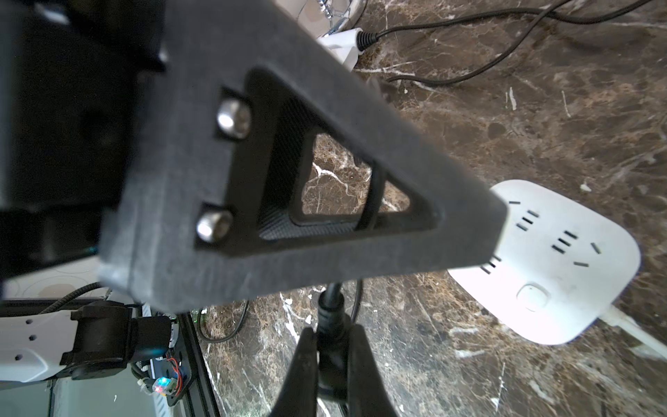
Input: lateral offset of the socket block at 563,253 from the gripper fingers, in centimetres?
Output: Should be 16.5 cm right.
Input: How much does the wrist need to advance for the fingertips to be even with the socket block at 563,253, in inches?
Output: Roughly 3.0 in.
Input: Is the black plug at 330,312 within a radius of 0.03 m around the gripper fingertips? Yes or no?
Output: Yes
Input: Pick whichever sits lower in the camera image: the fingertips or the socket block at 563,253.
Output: In the camera image, the fingertips appear lower than the socket block at 563,253.
